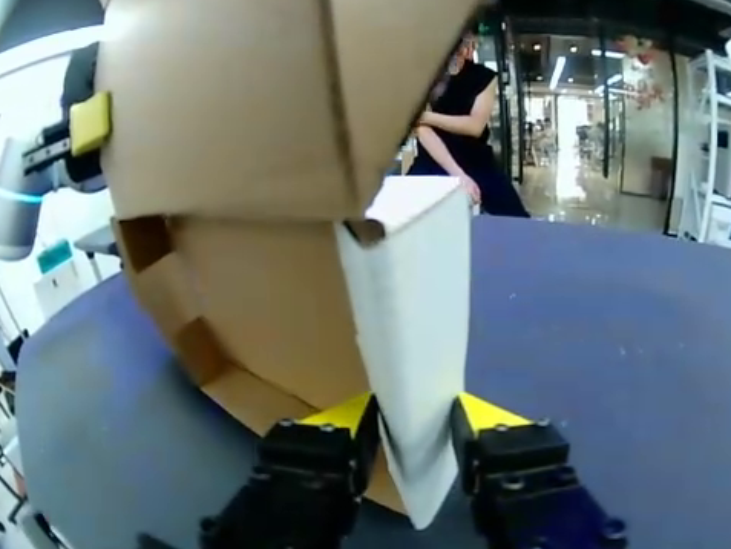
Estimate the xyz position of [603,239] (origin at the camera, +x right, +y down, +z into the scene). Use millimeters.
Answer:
(342, -50, 371)

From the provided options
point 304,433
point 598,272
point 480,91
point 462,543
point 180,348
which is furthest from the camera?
point 480,91

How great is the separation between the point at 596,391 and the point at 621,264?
23.4 centimetres

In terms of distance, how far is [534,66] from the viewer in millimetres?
2594

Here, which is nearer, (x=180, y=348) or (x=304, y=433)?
(x=304, y=433)

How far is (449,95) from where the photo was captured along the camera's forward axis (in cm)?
117.5

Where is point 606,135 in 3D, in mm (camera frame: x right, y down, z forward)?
(2423, -1453, 2389)

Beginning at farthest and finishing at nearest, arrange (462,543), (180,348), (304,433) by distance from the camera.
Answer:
(180,348)
(462,543)
(304,433)

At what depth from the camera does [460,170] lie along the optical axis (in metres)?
1.240

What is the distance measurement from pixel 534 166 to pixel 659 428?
3761mm

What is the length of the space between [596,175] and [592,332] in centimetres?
353.7

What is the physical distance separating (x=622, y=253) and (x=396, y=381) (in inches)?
16.41

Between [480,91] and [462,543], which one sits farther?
[480,91]

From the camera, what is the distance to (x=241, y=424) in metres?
0.187

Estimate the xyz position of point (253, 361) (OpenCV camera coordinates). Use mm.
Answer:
(-80, 60, 211)

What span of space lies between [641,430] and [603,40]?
3.651 metres

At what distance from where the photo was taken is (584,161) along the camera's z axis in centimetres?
271.6

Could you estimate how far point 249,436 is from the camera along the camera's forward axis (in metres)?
0.177

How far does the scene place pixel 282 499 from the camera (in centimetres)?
5.9

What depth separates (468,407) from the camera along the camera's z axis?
0.093 m

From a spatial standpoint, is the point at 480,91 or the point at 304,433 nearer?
the point at 304,433

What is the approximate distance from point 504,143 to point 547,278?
96.24 inches

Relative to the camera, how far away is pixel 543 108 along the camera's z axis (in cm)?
278.4
